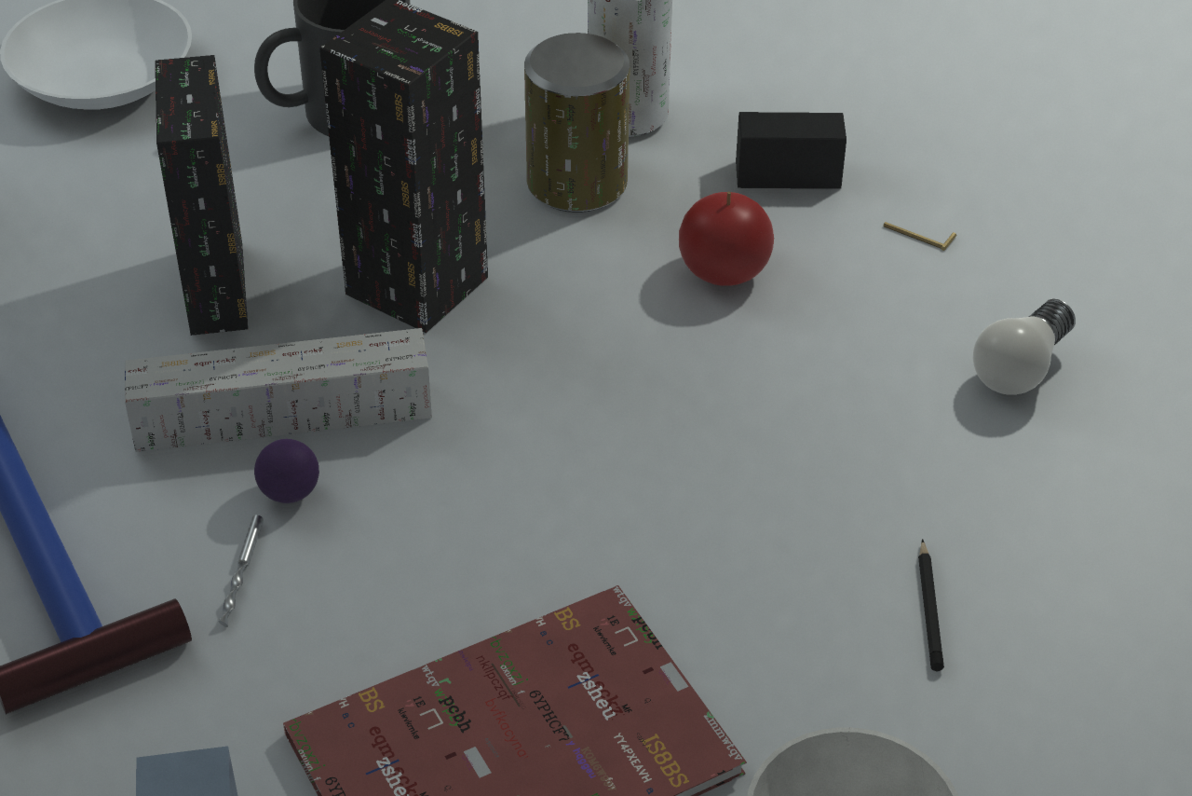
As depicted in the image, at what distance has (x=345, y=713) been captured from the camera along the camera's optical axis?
1142 mm

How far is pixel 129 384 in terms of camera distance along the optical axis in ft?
4.209

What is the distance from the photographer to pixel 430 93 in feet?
4.167

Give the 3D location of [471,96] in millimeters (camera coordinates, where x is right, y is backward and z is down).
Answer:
(-80, -1312, -193)

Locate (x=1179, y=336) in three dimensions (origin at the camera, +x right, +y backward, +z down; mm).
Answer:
(396, -1389, -42)

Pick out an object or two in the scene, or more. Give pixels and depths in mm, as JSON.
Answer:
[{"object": "can", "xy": [576, 121], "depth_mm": 1421}, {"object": "hex key", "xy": [920, 237], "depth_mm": 1458}]

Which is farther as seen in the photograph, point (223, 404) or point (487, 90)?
point (487, 90)

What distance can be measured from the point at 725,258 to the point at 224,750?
0.503 meters

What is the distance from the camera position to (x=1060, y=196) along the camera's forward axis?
4.917 ft

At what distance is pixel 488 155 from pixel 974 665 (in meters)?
0.569

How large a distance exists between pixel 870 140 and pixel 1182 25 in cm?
31.1

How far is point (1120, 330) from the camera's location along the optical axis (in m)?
1.393

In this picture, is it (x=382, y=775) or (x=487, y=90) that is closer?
(x=382, y=775)

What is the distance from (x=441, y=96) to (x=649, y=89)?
273 mm

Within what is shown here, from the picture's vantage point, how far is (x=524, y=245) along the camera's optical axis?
4.772ft

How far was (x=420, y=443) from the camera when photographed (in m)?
1.311

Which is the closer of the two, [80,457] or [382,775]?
[382,775]

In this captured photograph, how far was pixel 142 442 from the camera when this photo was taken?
51.11 inches
